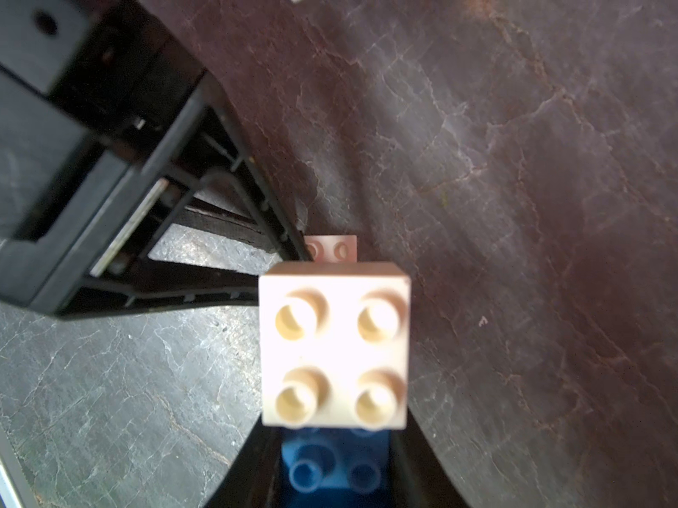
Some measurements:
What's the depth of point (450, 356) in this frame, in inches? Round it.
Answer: 6 inches.
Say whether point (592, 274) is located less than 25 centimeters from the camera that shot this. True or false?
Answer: True.
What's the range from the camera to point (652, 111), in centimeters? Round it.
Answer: 16 centimeters.
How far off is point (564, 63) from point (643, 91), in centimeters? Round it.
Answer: 4 centimeters.
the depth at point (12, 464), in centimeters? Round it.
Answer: 17 centimeters.
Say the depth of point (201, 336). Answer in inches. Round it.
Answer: 7 inches.
